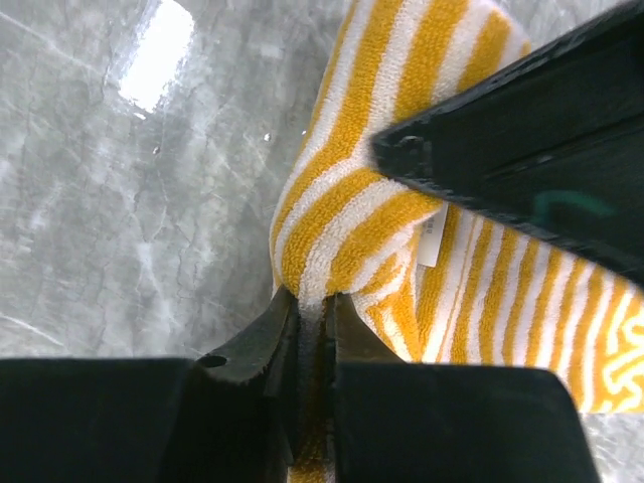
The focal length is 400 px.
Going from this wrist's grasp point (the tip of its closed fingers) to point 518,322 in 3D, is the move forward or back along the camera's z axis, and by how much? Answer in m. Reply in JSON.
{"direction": "forward", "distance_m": 0.042}

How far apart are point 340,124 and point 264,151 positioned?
0.051 metres

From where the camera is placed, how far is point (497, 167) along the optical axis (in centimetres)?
10.6

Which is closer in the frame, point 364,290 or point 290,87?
point 364,290

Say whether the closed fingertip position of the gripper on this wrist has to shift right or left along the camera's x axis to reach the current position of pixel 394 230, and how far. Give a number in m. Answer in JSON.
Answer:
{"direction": "right", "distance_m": 0.026}

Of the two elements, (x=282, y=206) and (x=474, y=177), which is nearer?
(x=474, y=177)

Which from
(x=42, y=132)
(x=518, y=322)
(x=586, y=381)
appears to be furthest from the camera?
(x=586, y=381)

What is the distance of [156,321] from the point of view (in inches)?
6.61

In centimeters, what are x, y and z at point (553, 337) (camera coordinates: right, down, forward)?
(11.3, 5.0, 19.8)

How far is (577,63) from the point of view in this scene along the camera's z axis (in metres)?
0.091

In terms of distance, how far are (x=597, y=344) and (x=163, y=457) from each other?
0.785 ft

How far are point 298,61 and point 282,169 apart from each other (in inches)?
1.77

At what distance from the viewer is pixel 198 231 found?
166 mm

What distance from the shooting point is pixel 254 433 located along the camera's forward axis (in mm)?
56

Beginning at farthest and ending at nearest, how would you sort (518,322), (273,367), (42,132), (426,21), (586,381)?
(586,381)
(518,322)
(42,132)
(426,21)
(273,367)

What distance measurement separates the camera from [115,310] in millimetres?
163

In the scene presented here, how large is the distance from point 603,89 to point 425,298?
0.106m

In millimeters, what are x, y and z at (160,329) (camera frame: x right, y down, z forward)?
(-73, 39, 169)

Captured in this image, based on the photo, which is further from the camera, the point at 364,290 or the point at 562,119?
the point at 364,290

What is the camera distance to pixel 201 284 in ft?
0.558

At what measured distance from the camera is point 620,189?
9.3 centimetres

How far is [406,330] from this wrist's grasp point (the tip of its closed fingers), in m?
0.041

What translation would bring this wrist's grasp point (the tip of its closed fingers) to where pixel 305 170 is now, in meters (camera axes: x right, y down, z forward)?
(-0.003, -0.041, -0.019)

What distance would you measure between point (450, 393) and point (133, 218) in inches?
6.14

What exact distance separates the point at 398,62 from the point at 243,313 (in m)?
0.120

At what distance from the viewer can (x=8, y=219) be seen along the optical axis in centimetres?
14.7

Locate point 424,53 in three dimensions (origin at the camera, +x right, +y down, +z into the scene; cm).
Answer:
(2.8, -5.6, 11.8)
